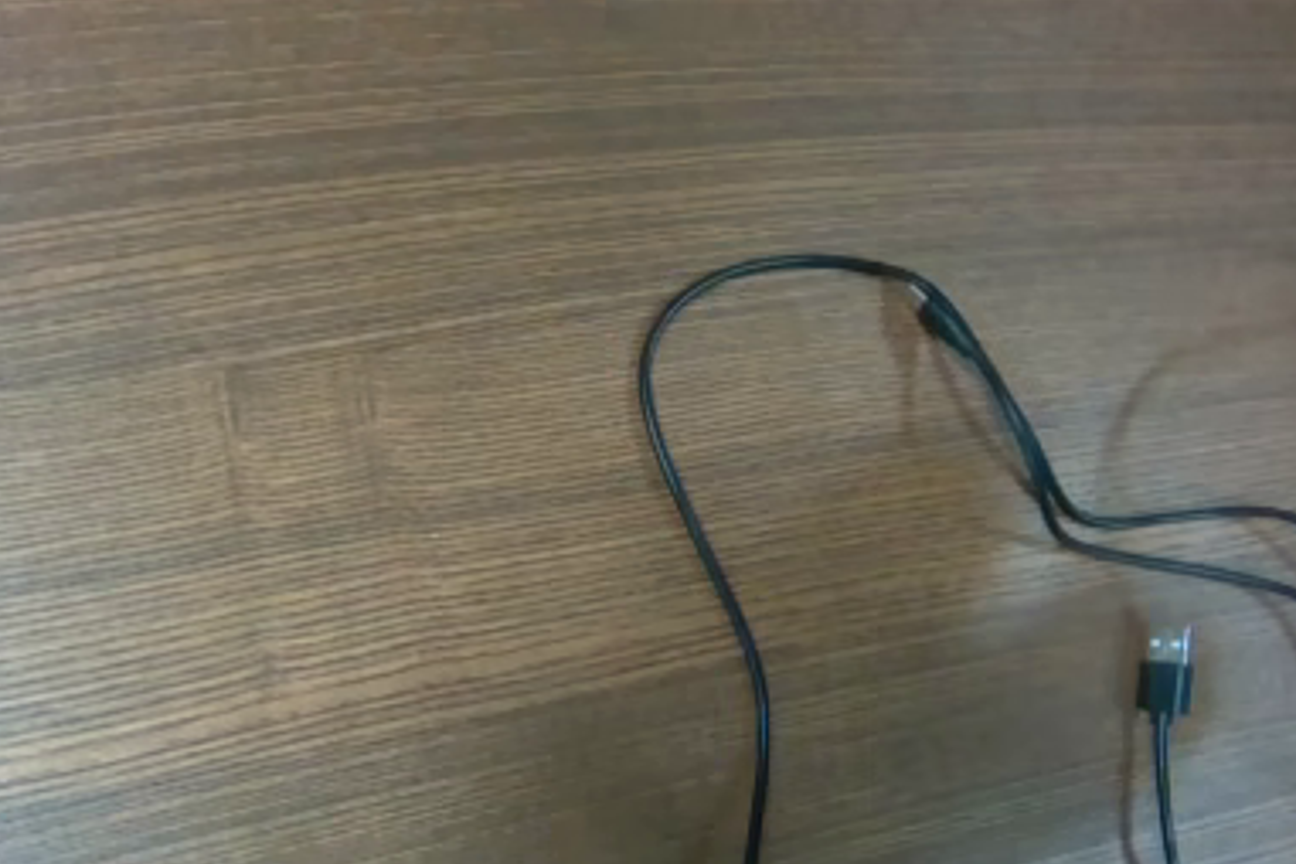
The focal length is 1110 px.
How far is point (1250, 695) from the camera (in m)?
0.368
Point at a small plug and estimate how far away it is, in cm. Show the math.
Location: (1168, 668)
Edge pixels: (1165, 634), (1165, 719)
Apparent span = 719 - 634 = 85 px
True span ≈ 2.8 cm
Distance from the camera = focal length · true span / apparent span = 1110 · 2.8 / 85 = 36.6 cm
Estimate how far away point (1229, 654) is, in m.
0.368
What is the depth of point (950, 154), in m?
0.359
